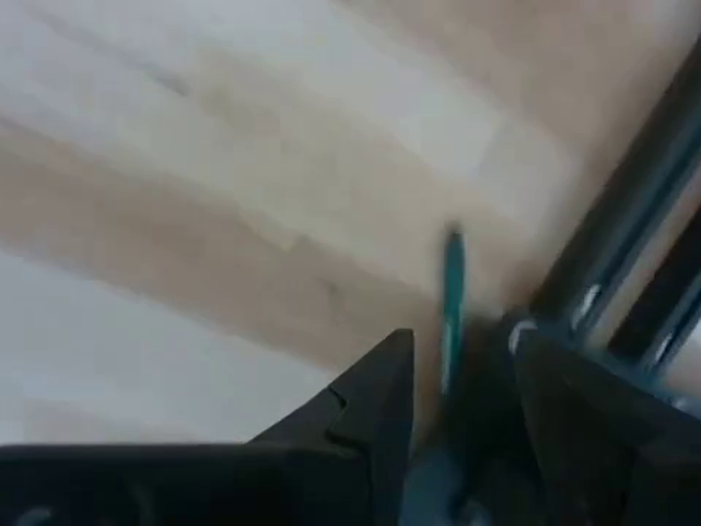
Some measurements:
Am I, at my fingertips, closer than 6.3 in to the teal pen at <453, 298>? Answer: yes
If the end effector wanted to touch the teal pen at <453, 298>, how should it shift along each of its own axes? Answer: right 0.1 in / down 1.0 in / forward 3.2 in
